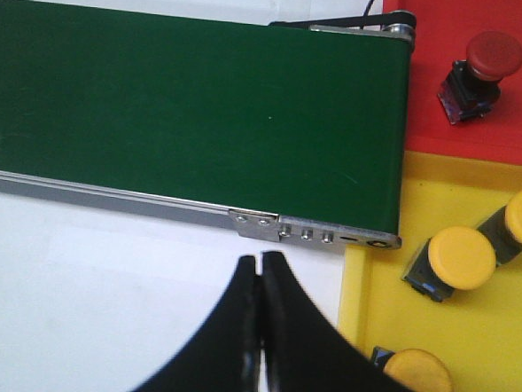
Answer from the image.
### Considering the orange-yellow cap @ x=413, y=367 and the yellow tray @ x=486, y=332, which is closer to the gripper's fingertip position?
The orange-yellow cap

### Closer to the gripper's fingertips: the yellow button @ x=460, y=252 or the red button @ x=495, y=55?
The yellow button

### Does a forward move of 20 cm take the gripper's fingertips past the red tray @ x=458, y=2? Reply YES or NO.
NO

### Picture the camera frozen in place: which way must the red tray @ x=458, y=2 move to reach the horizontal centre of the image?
Left

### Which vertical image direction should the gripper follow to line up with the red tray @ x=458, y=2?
Up

